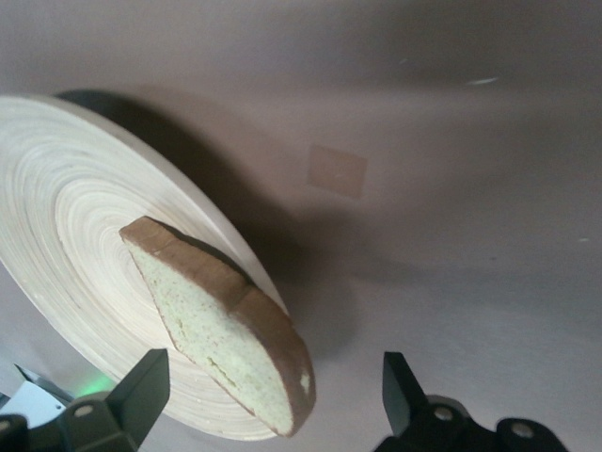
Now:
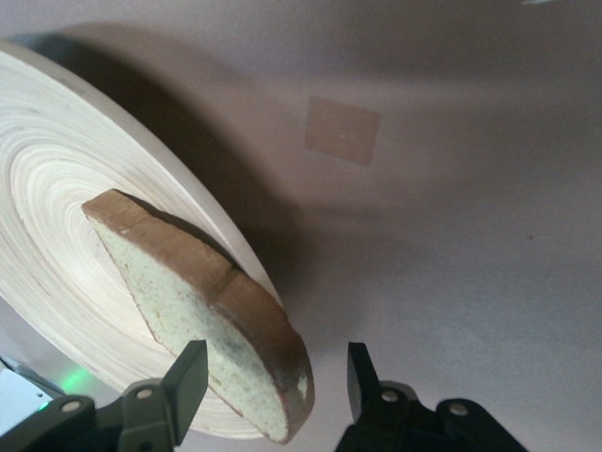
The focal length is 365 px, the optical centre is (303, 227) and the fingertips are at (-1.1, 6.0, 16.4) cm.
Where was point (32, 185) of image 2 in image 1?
[73, 211]
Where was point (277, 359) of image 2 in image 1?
[284, 358]
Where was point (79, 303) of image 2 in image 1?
[106, 316]
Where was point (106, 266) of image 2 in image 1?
[133, 283]
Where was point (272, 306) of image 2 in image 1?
[279, 315]
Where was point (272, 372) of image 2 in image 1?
[279, 369]
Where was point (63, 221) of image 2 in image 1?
[97, 243]
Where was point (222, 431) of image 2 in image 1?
[234, 434]
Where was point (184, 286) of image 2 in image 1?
[208, 298]
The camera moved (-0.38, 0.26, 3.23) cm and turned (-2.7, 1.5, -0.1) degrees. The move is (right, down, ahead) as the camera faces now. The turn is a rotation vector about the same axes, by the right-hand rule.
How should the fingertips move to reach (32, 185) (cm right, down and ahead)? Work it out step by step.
In image 1: (73, 211)
Lens distortion: small
With the camera's turn undone = (73, 211) rotated by (2.7, -1.5, 0.1) degrees = (59, 193)
Parallax in x = 59 - 32 = 27 px
Pixels from centre = 59 - 303 = -244 px
Depth = (focal length * move right - pixels from centre * move ahead) / parallax = (365 * (-0.38) - (-244) * 3.23) / 27 = (-138.7 - (-788.12)) / 27 = 649.42 / 27 = 24.1 cm
Right of the camera ~ -18.1 cm
Down from the camera ~ -2.8 cm
Offset = (right, down, depth) - fingertips = (-18.1, -2.8, 24.1) - (-1.1, 6.0, 16.4) = (-17.0, -8.8, 7.7) cm
Between the fingers? no
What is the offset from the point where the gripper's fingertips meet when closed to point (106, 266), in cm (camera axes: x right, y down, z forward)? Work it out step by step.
In image 1: (133, 283)
Lens distortion: small
With the camera's turn undone = (133, 283) rotated by (2.7, -1.5, 0.1) degrees = (122, 266)
Parallax in x = 122 - 106 = 16 px
Pixels from centre = 122 - 303 = -181 px
Depth = (focal length * move right - pixels from centre * move ahead) / parallax = (365 * (-0.38) - (-181) * 3.23) / 16 = (-138.7 - (-584.63)) / 16 = 445.93 / 16 = 27.9 cm
Right of the camera = (x - centre x) * depth / focal length = (106 - 303) * 27.9 / 365 = -15.1 cm
Down from the camera = (y - centre y) * depth / focal length = (266 - 227) * 27.9 / 365 = 3.0 cm
Offset = (right, down, depth) - fingertips = (-15.1, 3.0, 27.9) - (-1.1, 6.0, 16.4) = (-14.0, -3.0, 11.5) cm
Between the fingers? no
